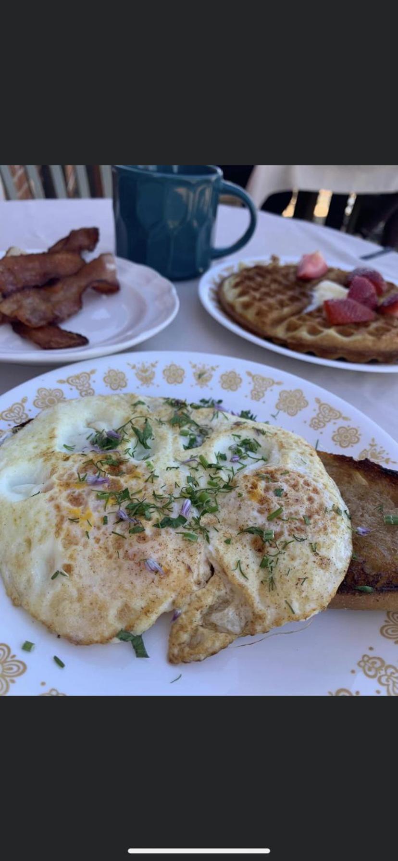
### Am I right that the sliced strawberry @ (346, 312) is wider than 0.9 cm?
yes

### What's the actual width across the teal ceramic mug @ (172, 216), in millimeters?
91 mm

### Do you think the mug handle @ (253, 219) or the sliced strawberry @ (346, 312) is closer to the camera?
the sliced strawberry

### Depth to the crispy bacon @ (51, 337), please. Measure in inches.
15.8 in

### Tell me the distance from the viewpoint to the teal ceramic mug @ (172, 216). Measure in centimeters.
47.4 cm

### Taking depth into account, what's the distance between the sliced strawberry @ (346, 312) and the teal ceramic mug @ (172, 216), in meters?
0.160 m

